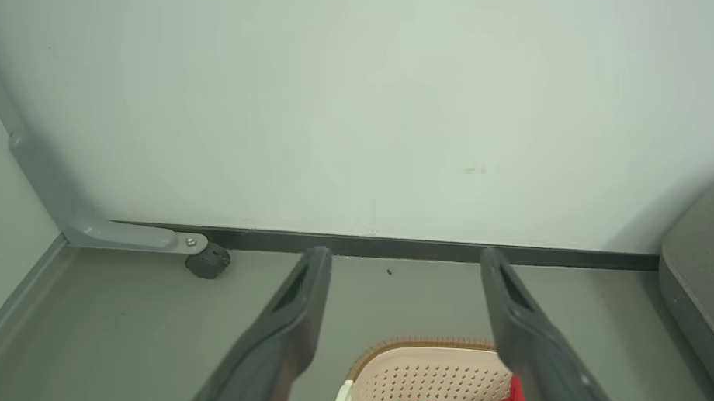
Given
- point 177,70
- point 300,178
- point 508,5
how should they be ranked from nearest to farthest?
point 508,5 < point 177,70 < point 300,178

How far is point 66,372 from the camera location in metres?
0.50

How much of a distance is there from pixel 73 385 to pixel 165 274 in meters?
0.20

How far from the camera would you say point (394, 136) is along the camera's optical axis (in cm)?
54.4

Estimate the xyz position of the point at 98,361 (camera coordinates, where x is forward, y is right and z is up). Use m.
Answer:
(0.514, -0.350, -0.219)

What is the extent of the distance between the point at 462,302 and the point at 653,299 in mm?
393

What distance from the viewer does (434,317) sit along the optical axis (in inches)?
23.32

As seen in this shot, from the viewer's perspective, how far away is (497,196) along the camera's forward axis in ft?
1.96

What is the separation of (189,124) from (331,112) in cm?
19.4

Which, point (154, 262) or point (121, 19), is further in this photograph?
point (154, 262)

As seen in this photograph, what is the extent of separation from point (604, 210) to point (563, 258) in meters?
0.12

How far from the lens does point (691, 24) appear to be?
42.2 cm

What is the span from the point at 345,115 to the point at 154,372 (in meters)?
0.43

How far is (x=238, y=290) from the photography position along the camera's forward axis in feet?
2.02

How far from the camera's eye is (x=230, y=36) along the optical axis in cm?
47.5

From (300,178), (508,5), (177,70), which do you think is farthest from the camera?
(300,178)

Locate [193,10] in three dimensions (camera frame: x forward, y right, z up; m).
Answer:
(0.460, -0.179, 0.211)

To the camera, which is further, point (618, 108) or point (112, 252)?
point (112, 252)

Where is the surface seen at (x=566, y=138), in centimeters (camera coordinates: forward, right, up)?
(52.7, 30.8, 9.3)

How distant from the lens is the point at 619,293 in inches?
25.35

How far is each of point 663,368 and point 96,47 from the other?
93.3 centimetres

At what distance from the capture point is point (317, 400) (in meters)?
0.48
